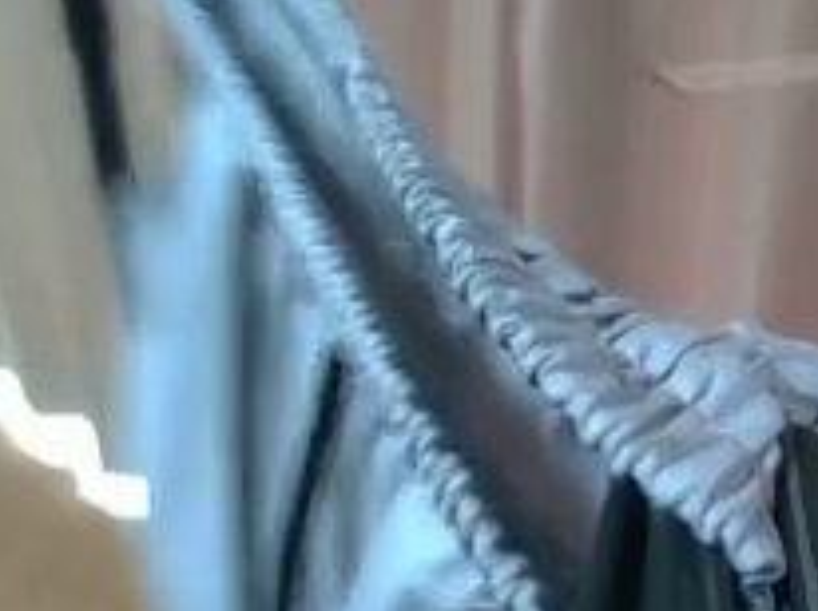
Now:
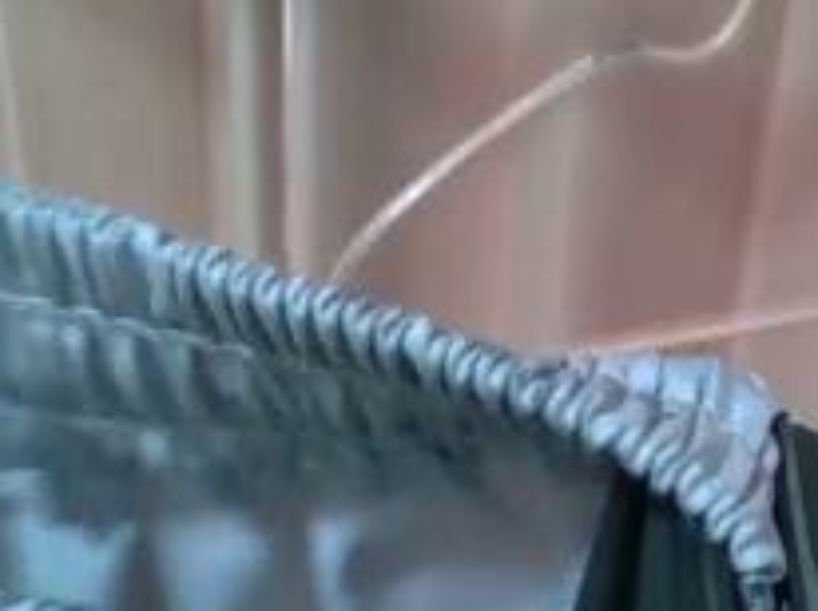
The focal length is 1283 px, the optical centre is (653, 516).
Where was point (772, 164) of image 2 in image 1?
out of view
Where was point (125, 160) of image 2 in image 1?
out of view
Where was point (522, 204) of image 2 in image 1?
[744, 5]
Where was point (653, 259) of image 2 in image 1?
out of view
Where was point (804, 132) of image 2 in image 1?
out of view
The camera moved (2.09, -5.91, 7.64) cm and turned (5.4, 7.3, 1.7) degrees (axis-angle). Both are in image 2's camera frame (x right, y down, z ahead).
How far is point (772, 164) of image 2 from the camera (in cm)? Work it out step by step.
In image 1: out of view, so can't triangulate
Depth: about 64.7 cm
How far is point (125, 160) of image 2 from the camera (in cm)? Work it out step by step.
In image 1: out of view, so can't triangulate
Depth: about 79.4 cm
